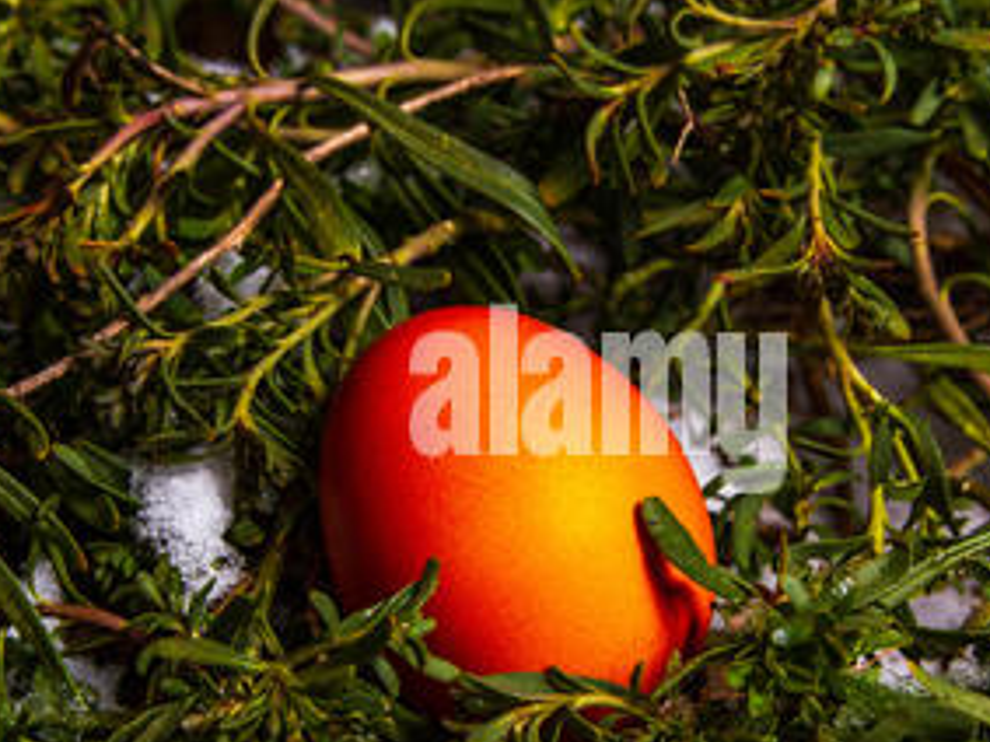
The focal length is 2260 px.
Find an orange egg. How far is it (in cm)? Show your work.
Position in the image: (512, 498)
Opposite edges: (358, 362), (687, 649)
Size in the image = sqrt((687 - 358)^2 + (649 - 362)^2) = 437 px
Actual size: about 5.4 cm
Depth = focal length * actual size / size in the image = 2260 * 5.4 / 437 = 27.9 cm
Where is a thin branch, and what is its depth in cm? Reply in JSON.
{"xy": [187, 271], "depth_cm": 29.1}
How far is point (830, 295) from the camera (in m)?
0.296
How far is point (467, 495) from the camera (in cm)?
27.5
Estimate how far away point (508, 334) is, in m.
0.287
